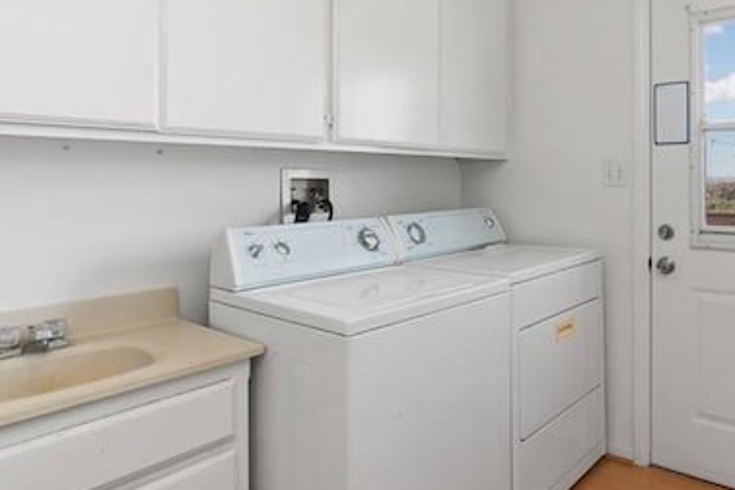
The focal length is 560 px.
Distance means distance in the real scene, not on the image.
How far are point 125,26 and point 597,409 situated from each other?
2.30m

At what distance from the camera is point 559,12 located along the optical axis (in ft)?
8.21

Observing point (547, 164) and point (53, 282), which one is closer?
point (53, 282)

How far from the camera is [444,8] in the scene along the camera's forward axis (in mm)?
2306

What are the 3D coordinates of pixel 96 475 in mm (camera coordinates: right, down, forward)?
(-567, 488, 1399)

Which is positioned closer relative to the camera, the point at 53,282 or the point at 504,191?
the point at 53,282

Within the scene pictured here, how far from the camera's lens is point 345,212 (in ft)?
8.14

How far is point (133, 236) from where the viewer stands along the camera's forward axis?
1.92 metres

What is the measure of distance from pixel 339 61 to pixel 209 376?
1086 millimetres

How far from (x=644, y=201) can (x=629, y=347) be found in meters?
0.67

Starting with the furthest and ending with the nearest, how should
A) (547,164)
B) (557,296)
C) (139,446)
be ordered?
(547,164) → (557,296) → (139,446)

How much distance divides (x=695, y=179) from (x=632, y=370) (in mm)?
901

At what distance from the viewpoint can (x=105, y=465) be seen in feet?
4.62

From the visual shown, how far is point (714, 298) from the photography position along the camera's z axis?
215 centimetres

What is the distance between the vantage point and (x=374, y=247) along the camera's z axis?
214 centimetres

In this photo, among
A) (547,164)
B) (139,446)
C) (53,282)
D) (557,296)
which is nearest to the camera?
(139,446)

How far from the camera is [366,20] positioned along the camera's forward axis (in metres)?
2.01

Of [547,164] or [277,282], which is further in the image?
[547,164]

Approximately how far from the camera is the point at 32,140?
5.62 ft

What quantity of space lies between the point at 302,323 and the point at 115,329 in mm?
660

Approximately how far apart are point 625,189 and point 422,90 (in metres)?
1.02

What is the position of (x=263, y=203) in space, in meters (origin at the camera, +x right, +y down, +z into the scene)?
(-0.38, -0.17, 2.22)

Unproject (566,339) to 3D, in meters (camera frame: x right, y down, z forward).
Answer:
(0.82, 0.38, 2.21)
